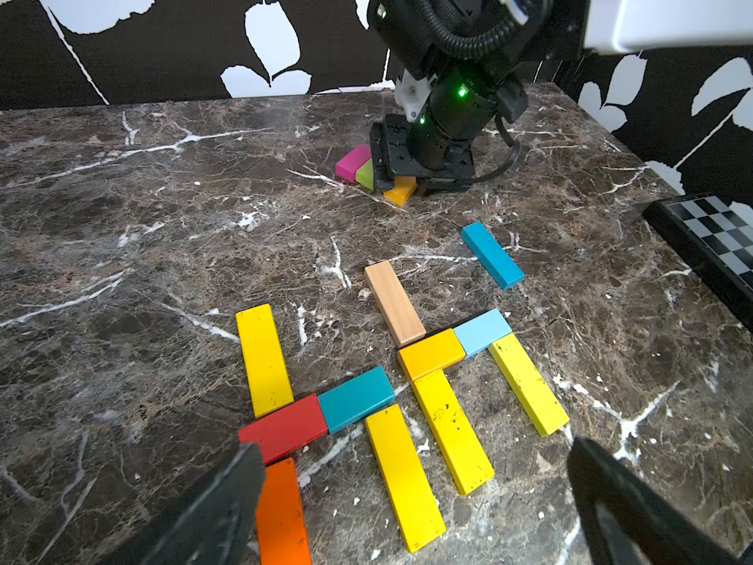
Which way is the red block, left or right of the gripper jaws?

From what I can see, left.

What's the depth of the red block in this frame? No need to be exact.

Depth: 24 cm.

